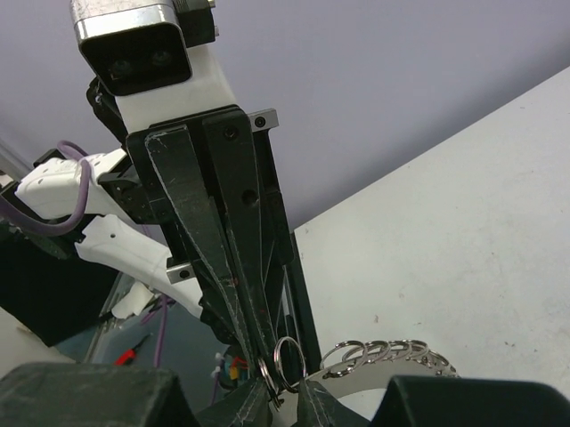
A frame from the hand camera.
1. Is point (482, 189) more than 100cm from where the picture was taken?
No.
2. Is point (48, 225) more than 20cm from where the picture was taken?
Yes.
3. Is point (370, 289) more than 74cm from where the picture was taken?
No.
